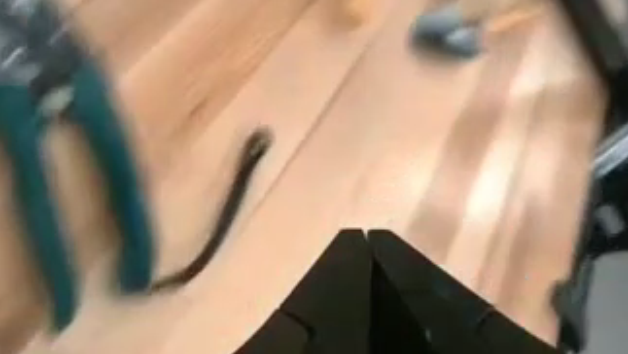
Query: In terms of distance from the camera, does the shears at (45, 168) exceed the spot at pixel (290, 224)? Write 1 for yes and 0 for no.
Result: 0
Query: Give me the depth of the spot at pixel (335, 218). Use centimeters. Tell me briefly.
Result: The depth of the spot at pixel (335, 218) is 40.4 cm.
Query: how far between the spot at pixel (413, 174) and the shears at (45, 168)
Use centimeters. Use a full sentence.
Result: distance from the spot at pixel (413, 174) to the shears at (45, 168) is roughly 27.9 cm
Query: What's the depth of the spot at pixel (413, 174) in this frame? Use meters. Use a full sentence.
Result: Looking through the camera, the spot at pixel (413, 174) is about 0.466 m away.
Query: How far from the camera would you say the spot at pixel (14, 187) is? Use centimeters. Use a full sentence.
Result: The camera is separated from the spot at pixel (14, 187) by 25.9 cm.
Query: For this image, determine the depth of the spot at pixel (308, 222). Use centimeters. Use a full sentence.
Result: The distance between the lens and the spot at pixel (308, 222) is 38.8 cm.
